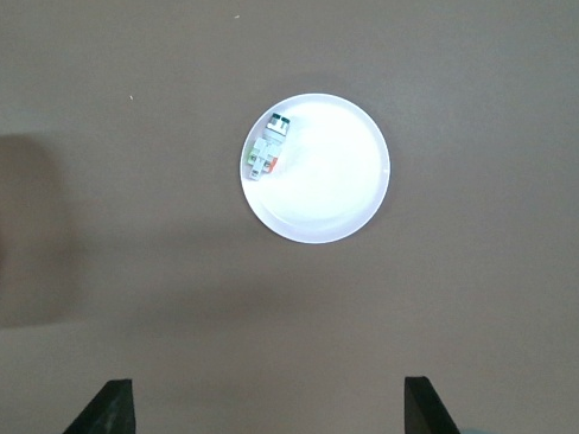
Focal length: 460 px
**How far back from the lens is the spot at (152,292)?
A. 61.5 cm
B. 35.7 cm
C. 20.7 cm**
A.

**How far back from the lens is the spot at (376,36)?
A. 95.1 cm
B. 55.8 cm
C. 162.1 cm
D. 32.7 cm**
B.

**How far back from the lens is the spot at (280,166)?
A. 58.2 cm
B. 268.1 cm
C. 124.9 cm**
A.

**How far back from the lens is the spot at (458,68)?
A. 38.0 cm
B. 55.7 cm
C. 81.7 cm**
B.

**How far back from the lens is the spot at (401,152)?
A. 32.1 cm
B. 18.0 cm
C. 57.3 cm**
C.

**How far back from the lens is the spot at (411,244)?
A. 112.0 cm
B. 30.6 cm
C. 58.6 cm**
C.

